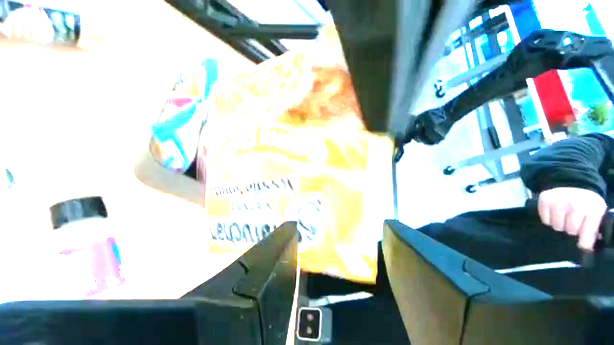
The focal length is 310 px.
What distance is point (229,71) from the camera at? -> It's 35.3cm away.
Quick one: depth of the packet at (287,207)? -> That's 12.9cm.
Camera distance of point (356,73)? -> Roughly 11.4cm.
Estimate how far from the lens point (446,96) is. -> Close to 399.9cm.
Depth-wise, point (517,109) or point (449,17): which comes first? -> Point (449,17) is closest.
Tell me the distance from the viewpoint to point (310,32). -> Around 50.5cm.
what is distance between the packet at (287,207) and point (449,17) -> About 9.2cm, straight-line.
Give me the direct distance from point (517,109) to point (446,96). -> roughly 81.5cm
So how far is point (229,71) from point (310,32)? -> It's about 21.2cm.
